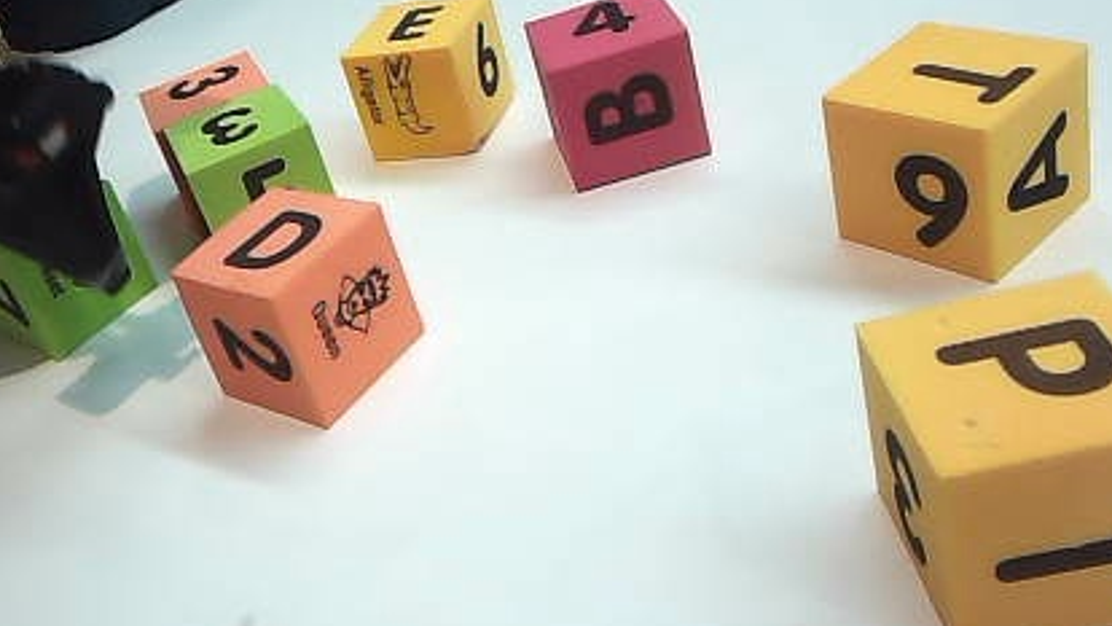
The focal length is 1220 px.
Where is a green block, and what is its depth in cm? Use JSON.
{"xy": [243, 149], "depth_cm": 44.6}
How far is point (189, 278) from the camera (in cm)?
37.6
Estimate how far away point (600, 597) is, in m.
0.290
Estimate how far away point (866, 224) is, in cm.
36.8
